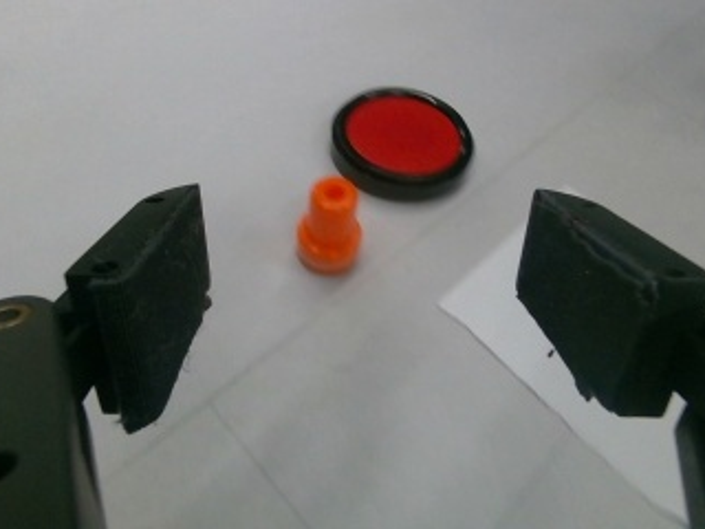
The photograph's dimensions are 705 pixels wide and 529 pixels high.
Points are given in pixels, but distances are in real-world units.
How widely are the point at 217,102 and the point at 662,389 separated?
0.752ft

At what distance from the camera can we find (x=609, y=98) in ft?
0.943

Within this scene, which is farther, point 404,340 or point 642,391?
point 404,340

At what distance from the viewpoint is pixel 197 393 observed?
0.525ft

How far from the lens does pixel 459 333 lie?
18.6 cm

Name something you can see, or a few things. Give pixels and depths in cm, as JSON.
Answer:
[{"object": "small orange stamp", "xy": [329, 225], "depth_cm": 18.1}]

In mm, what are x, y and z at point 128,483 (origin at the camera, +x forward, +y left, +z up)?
(142, 68, -67)

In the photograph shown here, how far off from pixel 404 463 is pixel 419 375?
31 mm

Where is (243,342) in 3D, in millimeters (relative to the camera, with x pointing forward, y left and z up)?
(173, 40, -28)

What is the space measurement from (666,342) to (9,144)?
25.6 cm

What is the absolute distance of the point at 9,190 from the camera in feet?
0.647

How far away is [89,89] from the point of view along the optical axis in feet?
0.784

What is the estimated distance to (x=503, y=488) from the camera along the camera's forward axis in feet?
0.512

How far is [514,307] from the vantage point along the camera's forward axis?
0.196 metres

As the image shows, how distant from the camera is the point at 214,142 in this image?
229 mm

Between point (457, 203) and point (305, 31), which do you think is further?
point (305, 31)

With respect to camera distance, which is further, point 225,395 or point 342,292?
point 342,292

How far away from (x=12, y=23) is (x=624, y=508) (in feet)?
1.213
